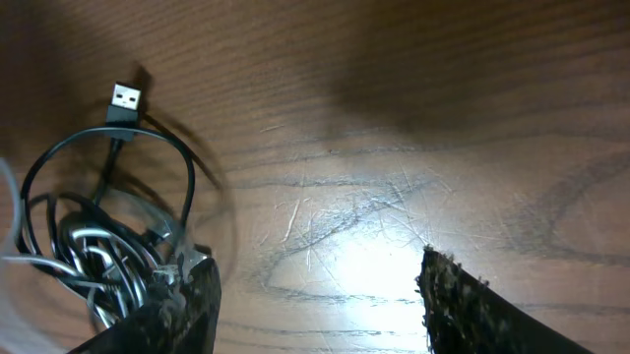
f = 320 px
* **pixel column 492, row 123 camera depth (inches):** 5.3
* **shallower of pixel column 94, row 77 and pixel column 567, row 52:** pixel column 567, row 52
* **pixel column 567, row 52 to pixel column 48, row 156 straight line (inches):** 10.8
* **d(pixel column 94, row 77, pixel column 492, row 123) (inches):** 8.4
